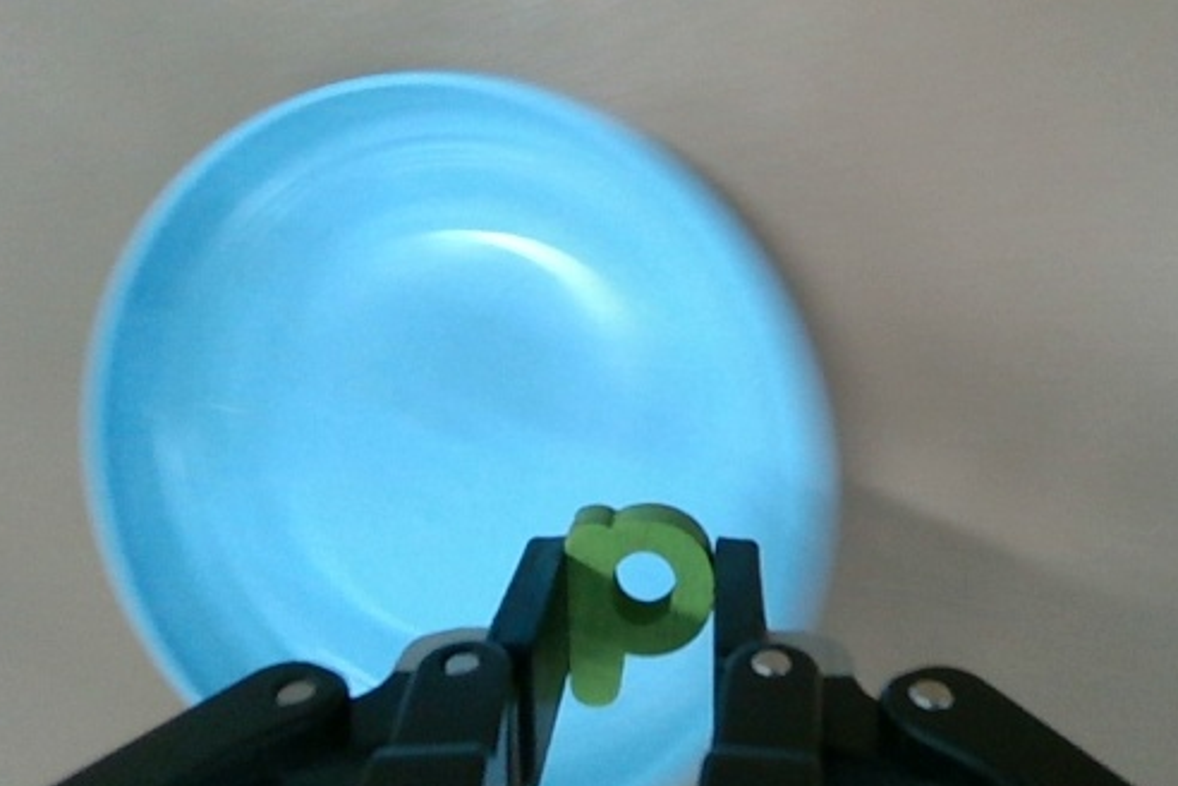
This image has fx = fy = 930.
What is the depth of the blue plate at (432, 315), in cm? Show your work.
True size ≈ 19.6 cm
Edge pixels: (87, 425), (798, 321)
Size in the image = √((798 − 87)² + (425 − 321)²) = 719 px
Distance = focal length × true size / size in the image = 930 × 19.6 / 719 = 25.4 cm
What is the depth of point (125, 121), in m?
0.27
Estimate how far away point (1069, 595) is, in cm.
23.5
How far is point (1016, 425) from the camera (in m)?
0.23
